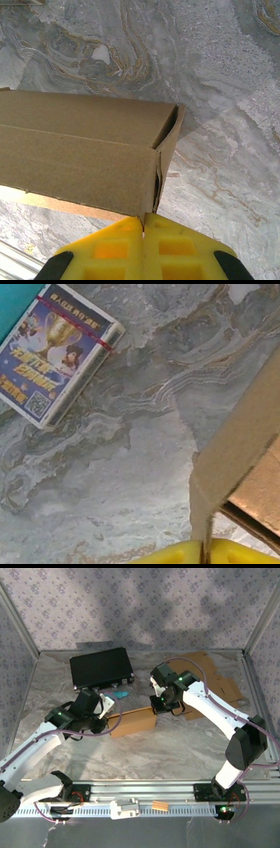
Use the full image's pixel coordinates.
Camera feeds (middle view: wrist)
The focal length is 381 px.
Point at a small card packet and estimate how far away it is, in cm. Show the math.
Position in the image: (50, 349)
Edge pixels: (11, 405), (90, 302)
Apparent size = √((90 - 11)² + (405 - 302)²) = 130 px
Physical size ≈ 8.7 cm
Distance = focal length × physical size / apparent size = 381 × 8.7 / 130 = 25.5 cm
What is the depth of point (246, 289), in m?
0.264
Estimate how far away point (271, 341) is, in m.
0.258
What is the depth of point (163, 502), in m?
0.255
